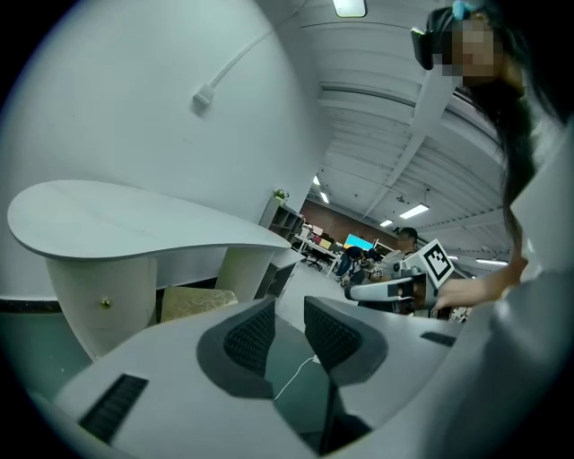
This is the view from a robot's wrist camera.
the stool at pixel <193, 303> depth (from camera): 0.45 metres.
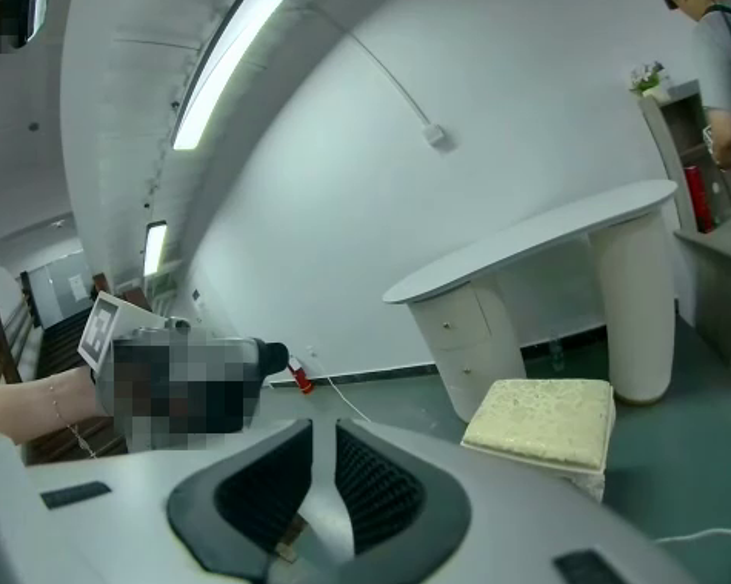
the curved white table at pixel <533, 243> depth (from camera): 0.66 metres.
